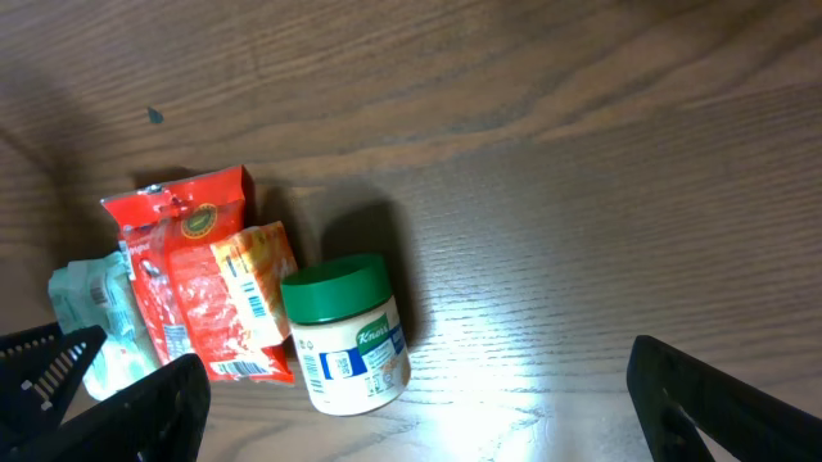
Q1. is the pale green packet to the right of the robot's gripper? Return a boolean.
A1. false

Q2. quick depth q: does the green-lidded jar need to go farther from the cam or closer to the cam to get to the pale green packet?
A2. farther

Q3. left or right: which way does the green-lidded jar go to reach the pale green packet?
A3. left

